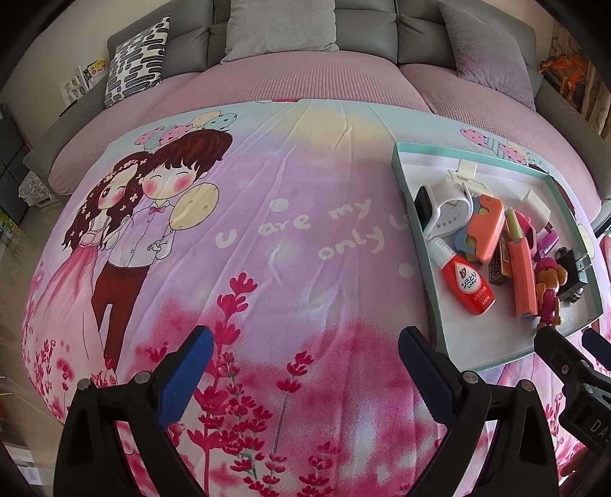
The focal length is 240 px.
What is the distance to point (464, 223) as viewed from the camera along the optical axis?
16.8 cm

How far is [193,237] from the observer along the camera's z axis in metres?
0.216

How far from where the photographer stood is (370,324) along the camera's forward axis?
0.167m

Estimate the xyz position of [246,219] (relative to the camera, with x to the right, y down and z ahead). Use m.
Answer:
(-0.057, -0.043, 0.221)

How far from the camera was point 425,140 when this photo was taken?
0.262m

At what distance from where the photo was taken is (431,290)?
0.504ft

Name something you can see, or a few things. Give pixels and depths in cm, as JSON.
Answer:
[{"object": "cartoon-printed pink cloth", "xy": [228, 237], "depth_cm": 21.3}, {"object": "tray", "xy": [424, 263], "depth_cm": 16.8}]

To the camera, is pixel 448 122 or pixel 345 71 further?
pixel 345 71

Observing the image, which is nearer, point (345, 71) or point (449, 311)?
point (449, 311)

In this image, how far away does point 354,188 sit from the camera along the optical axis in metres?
0.230

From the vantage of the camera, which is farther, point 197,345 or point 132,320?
point 132,320

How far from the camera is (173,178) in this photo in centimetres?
25.9

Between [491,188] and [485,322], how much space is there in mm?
179

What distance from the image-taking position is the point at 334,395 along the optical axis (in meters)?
0.143

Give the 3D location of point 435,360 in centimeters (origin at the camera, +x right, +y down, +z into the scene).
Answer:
(5.2, 3.9, 7.7)

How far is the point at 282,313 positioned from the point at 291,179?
0.469 feet

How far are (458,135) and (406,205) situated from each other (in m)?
0.220

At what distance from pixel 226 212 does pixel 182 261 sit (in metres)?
0.067
